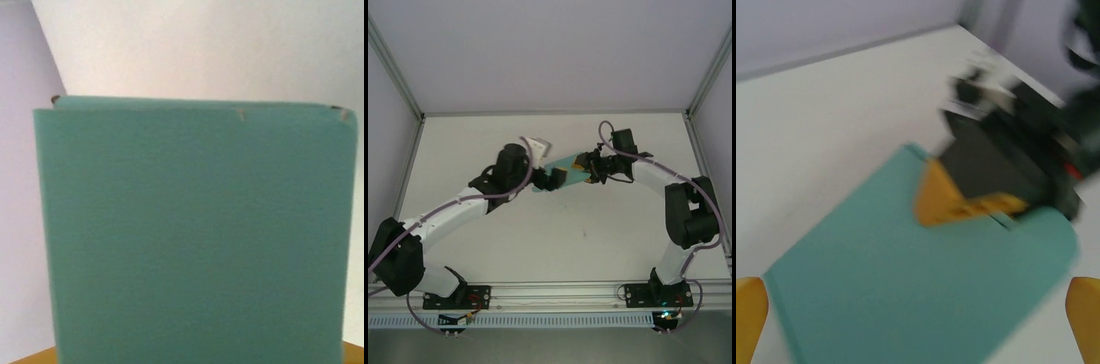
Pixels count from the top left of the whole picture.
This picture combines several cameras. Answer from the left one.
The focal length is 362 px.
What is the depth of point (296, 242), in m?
0.052
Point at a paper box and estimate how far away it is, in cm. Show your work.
Location: (194, 268)
Edge pixels: (48, 265), (346, 265)
Apparent span = 346 - 48 = 298 px
Real span ~ 4.4 cm
Distance = focal length * real span / apparent span = 362 * 4.4 / 298 = 5.3 cm
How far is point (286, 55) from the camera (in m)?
0.188
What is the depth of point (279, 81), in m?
0.200
